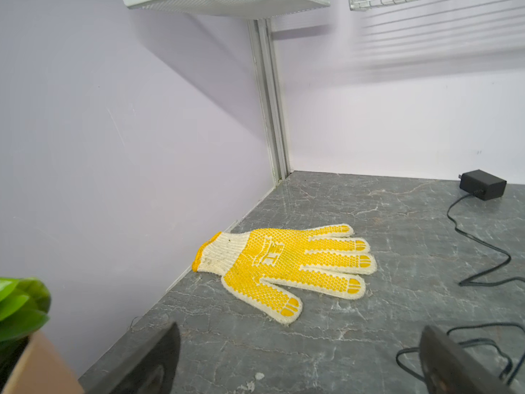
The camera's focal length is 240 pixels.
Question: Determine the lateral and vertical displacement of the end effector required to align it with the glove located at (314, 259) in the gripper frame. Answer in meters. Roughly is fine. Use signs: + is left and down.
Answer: [-0.03, 0.11]

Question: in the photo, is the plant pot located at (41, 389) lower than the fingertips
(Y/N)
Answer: Y

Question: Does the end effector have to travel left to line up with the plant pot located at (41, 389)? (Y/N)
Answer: Y

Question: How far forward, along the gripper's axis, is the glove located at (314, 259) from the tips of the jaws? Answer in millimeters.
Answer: 185

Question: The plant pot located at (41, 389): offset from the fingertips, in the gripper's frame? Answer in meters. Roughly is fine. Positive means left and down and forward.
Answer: [0.12, 0.04, 0.01]

